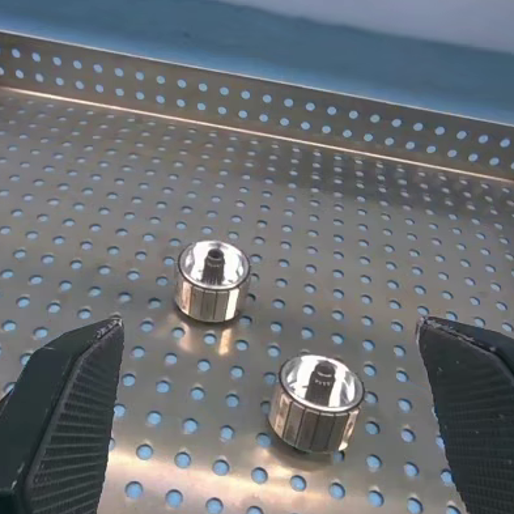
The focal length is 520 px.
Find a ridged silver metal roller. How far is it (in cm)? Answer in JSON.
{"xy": [213, 271], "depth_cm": 24.5}
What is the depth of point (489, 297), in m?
0.30
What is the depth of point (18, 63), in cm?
37.8
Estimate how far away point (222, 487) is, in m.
0.21
